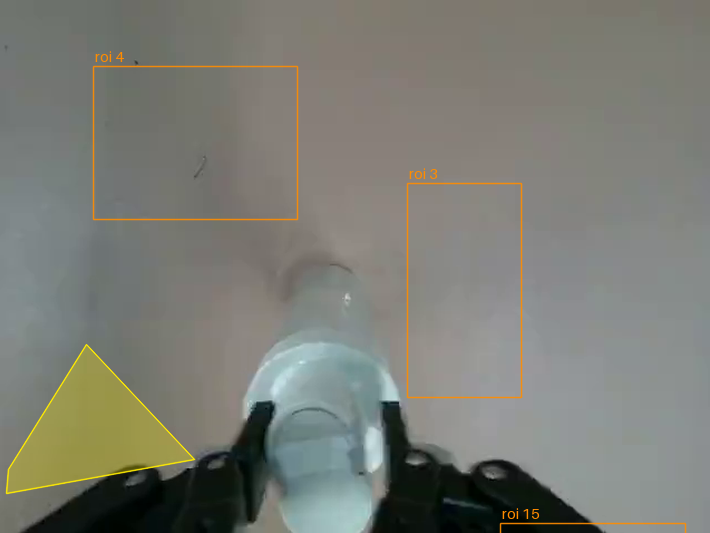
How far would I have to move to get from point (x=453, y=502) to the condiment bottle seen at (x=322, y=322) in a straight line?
11.6 centimetres
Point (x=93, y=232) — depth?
36.5 centimetres
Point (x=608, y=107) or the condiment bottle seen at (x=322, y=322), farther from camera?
Point (x=608, y=107)
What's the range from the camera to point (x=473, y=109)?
35.6 centimetres
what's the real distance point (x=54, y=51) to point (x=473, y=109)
34.2 centimetres
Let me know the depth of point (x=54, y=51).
34.5 centimetres
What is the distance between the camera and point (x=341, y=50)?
34.8 centimetres
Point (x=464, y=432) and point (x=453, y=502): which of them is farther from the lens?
Point (x=464, y=432)
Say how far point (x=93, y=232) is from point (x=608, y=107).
44.7 centimetres
